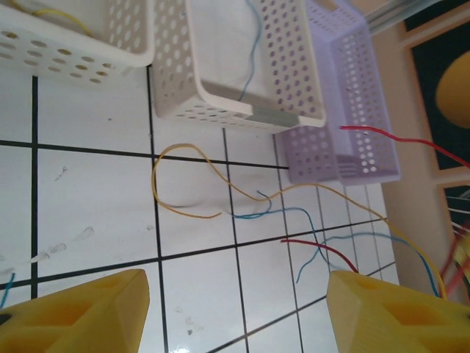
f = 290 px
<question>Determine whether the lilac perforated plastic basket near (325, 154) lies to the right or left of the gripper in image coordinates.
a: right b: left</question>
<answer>a</answer>
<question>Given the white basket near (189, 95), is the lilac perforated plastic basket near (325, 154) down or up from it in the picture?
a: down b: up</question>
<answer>a</answer>
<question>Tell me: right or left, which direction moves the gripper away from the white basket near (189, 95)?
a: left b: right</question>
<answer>b</answer>
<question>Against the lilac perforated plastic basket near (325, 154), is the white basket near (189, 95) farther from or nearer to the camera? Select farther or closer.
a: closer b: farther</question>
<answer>a</answer>
